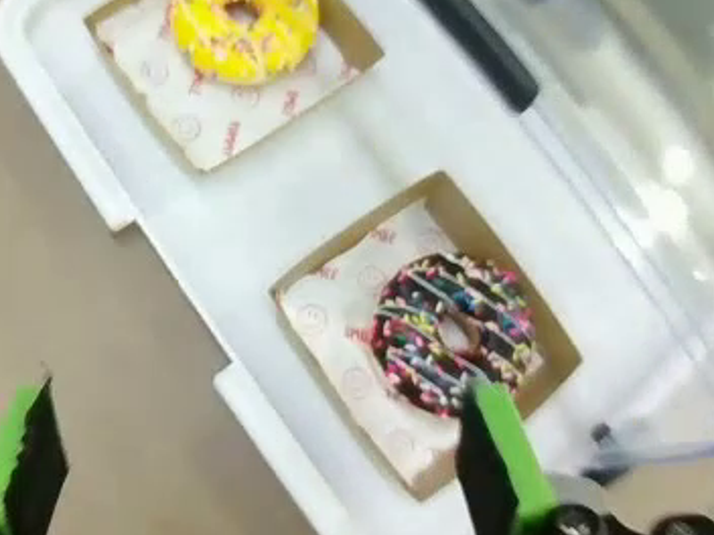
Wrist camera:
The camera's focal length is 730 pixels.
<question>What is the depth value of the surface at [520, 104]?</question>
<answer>Roughly 10.5 inches from the viewpoint.</answer>
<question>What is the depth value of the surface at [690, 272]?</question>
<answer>Roughly 11.0 inches from the viewpoint.</answer>
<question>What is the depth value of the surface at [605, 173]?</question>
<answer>Roughly 10.8 inches from the viewpoint.</answer>
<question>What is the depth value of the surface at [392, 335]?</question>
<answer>Roughly 15.8 inches from the viewpoint.</answer>
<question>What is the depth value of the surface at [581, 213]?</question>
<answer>Roughly 19.0 inches from the viewpoint.</answer>
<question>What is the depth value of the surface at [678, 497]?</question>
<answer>Roughly 18.0 inches from the viewpoint.</answer>
